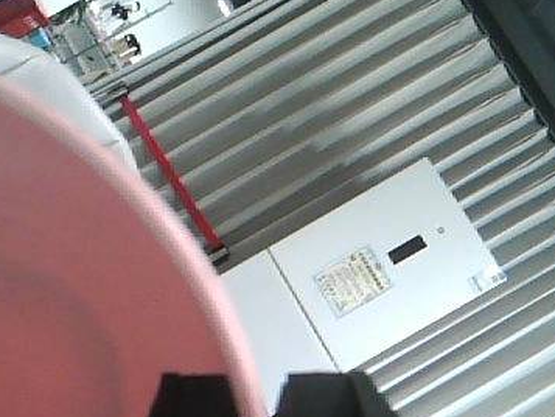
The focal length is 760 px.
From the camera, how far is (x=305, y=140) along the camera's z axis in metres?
3.672

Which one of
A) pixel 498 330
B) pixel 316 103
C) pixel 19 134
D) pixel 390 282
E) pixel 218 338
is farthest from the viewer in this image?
pixel 316 103

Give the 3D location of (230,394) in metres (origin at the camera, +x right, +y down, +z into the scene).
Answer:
(-0.006, 0.025, 0.104)

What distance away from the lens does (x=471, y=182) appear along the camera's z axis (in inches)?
138.78

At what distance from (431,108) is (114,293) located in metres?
3.633

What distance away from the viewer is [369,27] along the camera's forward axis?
3745mm

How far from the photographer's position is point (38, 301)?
0.152m

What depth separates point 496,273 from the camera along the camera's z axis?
282.6cm

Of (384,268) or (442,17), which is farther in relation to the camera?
(442,17)

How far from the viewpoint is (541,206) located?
11.428ft

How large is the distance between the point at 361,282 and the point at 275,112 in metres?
1.168

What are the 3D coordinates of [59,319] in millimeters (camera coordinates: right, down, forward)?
(-44, 22, 152)

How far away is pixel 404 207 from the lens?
289.6 cm

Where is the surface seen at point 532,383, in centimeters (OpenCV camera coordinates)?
(108.7, 74.8, 331.8)

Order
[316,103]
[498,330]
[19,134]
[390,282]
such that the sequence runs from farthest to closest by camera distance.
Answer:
[316,103] → [498,330] → [390,282] → [19,134]

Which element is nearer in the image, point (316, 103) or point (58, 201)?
point (58, 201)

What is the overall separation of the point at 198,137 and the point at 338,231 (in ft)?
3.639

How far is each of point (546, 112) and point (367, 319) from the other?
143.9 centimetres

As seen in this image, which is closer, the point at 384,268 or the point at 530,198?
the point at 384,268

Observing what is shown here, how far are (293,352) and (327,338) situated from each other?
136mm

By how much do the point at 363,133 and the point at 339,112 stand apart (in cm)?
14.8

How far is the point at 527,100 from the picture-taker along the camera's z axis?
360.4 centimetres

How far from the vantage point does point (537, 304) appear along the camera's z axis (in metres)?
3.378
